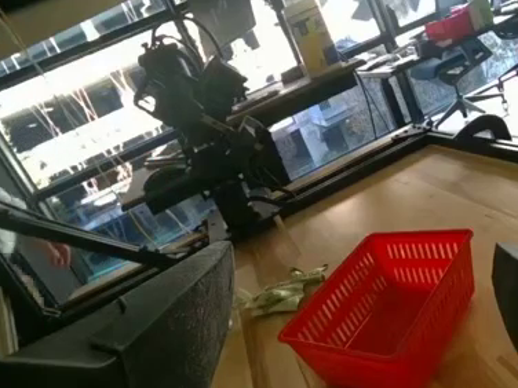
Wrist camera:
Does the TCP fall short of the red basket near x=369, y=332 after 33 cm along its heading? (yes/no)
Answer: No
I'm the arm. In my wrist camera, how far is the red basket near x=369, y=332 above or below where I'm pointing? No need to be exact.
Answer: Down by 20 cm
